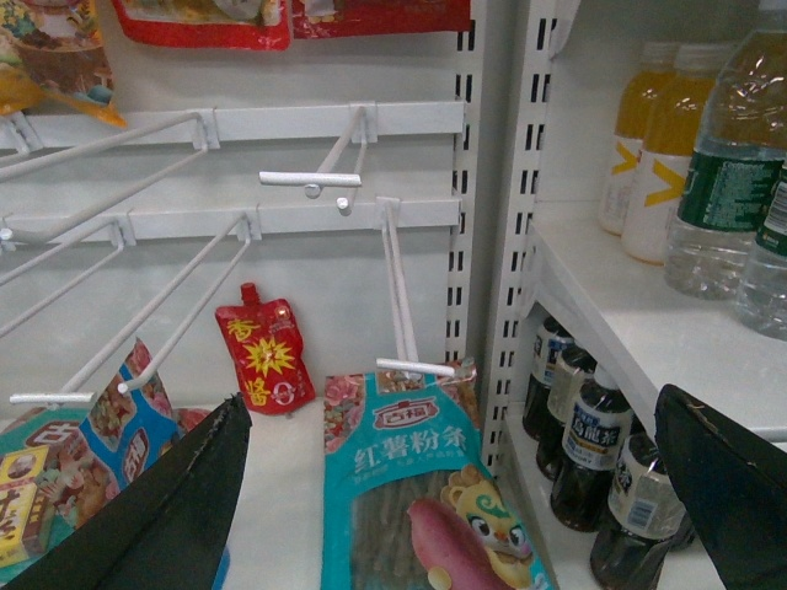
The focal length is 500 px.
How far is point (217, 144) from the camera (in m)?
0.468
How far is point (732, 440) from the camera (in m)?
0.081
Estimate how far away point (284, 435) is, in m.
0.605
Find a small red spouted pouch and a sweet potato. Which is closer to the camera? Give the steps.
Small red spouted pouch: at (264, 357), depth ≈ 60.8 cm
Sweet potato: at (418, 504), depth ≈ 46.1 cm
Comparison: 46.1 < 60.8
Closer to the camera: sweet potato
